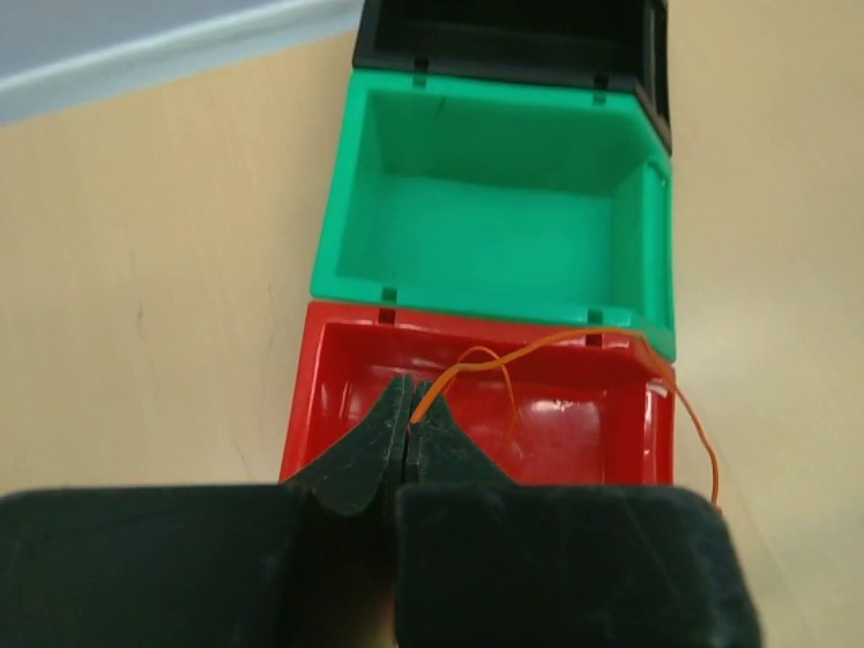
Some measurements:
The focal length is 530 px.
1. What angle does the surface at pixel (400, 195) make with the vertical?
87°
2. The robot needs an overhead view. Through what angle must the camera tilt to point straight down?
16°
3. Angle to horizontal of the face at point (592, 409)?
3°
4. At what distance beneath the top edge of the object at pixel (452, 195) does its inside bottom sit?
7.6 cm
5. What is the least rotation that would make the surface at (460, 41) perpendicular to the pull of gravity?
3°
